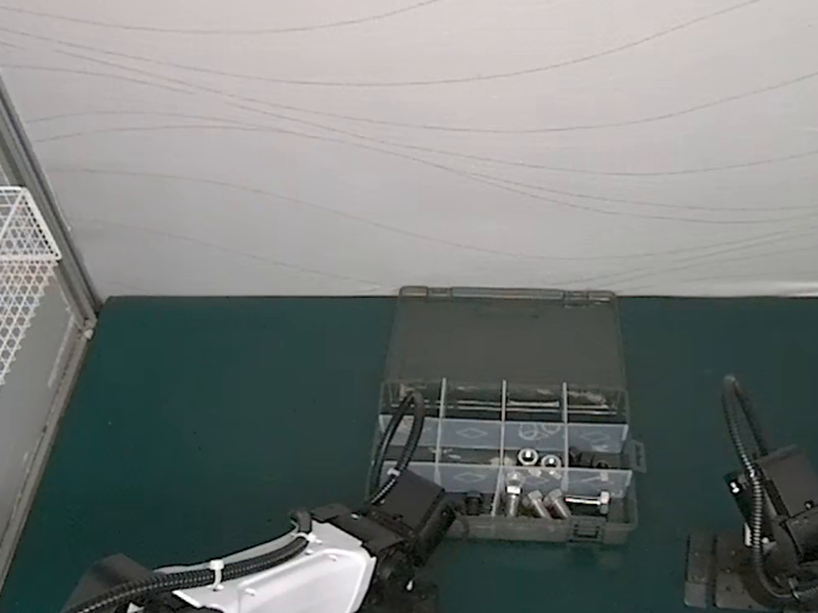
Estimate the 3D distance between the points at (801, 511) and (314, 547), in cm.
36.4
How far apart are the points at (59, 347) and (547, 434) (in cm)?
68.4
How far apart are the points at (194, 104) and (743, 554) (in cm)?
77.6
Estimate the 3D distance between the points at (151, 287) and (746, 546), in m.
0.891
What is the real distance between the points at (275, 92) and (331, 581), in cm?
63.9
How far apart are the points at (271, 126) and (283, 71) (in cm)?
8.2
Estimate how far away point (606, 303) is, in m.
1.250
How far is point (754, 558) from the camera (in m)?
0.778
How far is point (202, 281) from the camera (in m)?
1.258
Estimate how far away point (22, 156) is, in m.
1.066
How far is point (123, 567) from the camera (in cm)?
50.6
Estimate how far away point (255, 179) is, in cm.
110.6
